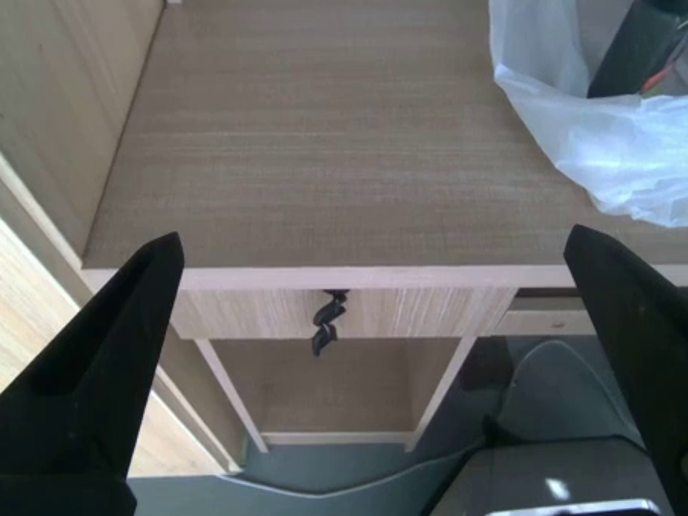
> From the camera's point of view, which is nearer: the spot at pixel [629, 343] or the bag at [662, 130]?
The spot at pixel [629, 343] is the nearer one.
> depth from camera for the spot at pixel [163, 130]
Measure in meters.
Close to 0.383 meters.
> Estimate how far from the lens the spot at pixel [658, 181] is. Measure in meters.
Maybe 0.317 meters.
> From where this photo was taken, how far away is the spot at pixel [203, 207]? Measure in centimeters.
Approximately 34.1 centimeters.
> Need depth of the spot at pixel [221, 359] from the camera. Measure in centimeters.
Approximately 51.8 centimeters.
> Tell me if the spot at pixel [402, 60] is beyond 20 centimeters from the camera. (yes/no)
Yes
